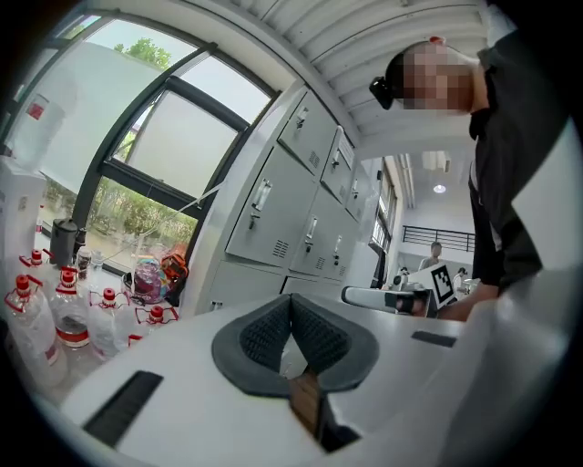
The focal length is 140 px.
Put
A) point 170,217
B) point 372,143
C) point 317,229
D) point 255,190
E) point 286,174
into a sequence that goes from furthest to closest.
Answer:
1. point 372,143
2. point 170,217
3. point 317,229
4. point 286,174
5. point 255,190

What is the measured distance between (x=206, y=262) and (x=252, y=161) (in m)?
0.393

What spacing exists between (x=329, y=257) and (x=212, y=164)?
1145 mm

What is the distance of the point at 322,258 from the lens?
0.739 meters

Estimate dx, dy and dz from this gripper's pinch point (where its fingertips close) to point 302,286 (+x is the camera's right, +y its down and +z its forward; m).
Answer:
(0.054, 0.232, 0.546)

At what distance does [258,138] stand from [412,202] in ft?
24.504

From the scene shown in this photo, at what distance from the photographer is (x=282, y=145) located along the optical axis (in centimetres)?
50.1

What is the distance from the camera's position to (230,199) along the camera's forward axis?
0.494 metres

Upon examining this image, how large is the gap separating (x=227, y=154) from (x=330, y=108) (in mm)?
1343

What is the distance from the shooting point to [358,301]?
166 mm

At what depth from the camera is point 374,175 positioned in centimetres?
239.7

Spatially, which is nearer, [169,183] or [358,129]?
[169,183]

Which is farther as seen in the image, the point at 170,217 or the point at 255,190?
the point at 170,217

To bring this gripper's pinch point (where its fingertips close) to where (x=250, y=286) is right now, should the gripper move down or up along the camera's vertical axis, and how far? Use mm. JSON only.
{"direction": "down", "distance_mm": 162}

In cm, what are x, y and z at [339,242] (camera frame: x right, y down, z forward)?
(31.0, 7.7, 84.1)

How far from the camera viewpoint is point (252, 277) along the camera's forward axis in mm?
492

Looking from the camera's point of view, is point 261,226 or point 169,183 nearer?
point 261,226

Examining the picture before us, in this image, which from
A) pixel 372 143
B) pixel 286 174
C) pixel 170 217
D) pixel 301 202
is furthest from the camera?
pixel 372 143

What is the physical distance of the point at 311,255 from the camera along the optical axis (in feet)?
2.208

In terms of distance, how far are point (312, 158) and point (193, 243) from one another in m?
0.965

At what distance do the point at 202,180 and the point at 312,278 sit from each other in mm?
1088

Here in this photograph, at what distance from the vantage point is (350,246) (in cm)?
95.4

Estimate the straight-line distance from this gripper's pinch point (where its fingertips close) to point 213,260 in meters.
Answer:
0.383

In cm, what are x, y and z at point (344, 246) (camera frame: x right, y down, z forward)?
(37.2, 11.4, 89.9)

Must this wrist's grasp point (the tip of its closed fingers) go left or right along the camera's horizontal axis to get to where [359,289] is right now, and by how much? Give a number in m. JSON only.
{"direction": "right", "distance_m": 0.089}

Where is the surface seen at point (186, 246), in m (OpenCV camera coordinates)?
(-0.781, 0.125, 0.881)

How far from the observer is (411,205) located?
17.552 ft
